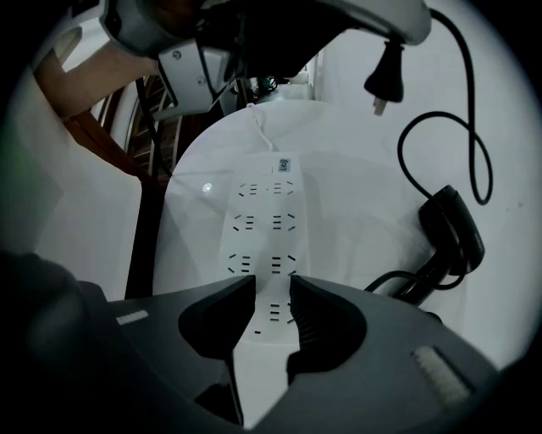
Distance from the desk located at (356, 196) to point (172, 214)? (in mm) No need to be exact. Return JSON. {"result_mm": 306}
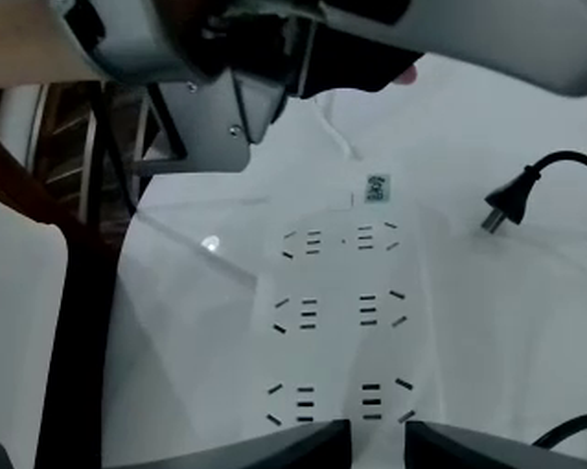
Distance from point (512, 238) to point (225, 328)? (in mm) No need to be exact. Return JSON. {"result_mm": 212}
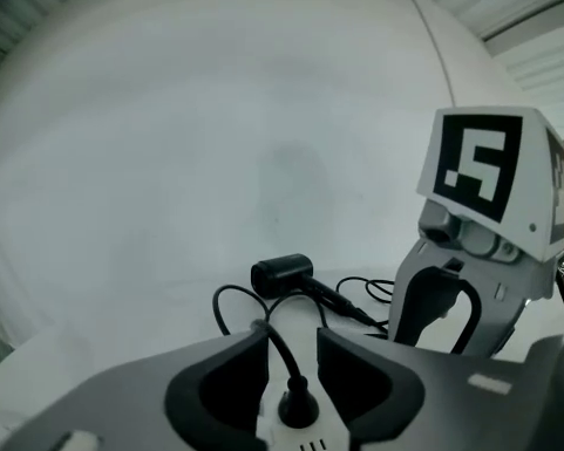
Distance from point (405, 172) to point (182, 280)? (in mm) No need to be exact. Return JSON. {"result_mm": 754}
